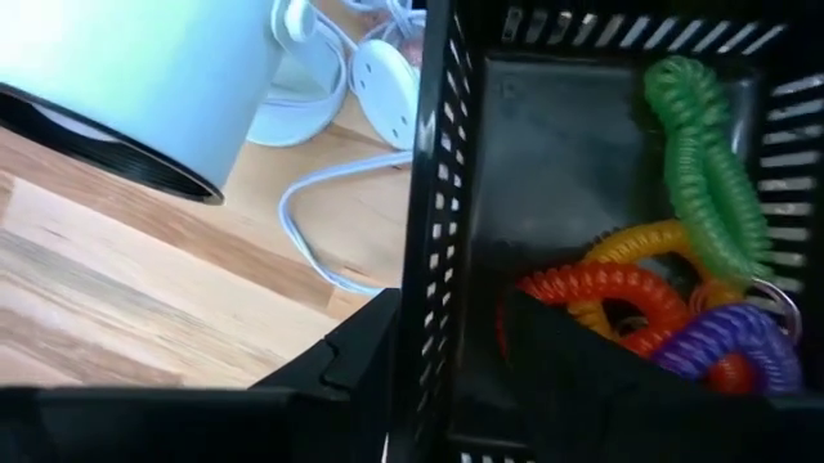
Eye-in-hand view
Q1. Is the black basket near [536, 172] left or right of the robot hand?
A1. right

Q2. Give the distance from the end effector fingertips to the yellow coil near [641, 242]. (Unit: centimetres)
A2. 6.4 cm

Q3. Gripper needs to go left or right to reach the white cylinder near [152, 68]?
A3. left

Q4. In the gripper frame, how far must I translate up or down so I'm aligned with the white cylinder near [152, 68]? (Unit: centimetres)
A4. 5.9 cm up

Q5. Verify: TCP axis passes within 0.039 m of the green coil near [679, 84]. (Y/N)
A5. N

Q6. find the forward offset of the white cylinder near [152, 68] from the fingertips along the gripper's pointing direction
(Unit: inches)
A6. 2.5 in

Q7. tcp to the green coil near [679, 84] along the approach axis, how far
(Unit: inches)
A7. 1.6 in

